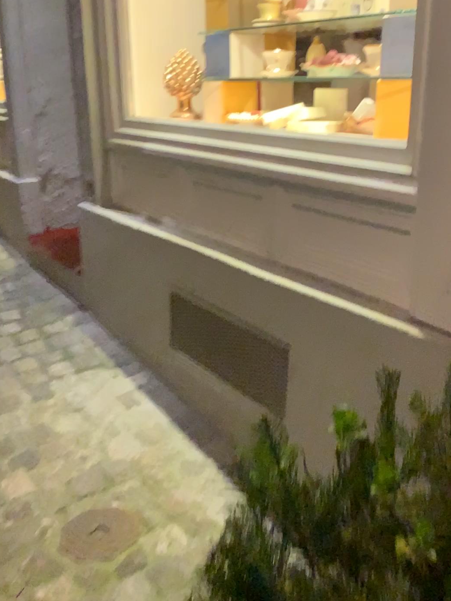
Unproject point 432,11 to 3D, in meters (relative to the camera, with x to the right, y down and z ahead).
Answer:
(0.38, -0.54, 1.28)

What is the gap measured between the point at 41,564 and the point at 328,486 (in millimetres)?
1035

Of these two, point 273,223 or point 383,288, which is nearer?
point 383,288

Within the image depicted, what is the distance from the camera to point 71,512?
1.83 meters

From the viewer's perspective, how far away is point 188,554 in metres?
1.68

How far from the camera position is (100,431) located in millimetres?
2167

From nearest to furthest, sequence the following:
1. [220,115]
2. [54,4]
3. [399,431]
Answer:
[399,431]
[220,115]
[54,4]

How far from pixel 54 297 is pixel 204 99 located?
45.7 inches

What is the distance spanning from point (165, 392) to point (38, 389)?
1.43 ft

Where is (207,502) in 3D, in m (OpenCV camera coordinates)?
(-0.05, 0.54, 1.85)

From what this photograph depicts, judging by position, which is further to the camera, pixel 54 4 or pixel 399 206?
pixel 54 4

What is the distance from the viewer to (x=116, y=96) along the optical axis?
2.57m

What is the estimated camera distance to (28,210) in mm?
3495

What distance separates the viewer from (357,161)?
5.09 feet

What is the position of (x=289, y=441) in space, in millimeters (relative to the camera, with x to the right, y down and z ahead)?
(167, 369, 1804)

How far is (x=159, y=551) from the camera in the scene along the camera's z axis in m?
1.69

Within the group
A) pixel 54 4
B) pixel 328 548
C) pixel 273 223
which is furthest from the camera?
pixel 54 4

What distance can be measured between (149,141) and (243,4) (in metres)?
0.55

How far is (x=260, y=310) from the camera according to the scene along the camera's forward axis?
1855 mm

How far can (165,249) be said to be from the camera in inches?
87.8

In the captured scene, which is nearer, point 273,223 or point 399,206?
point 399,206

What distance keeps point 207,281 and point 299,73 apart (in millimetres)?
788

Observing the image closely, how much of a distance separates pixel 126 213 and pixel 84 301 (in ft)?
1.70
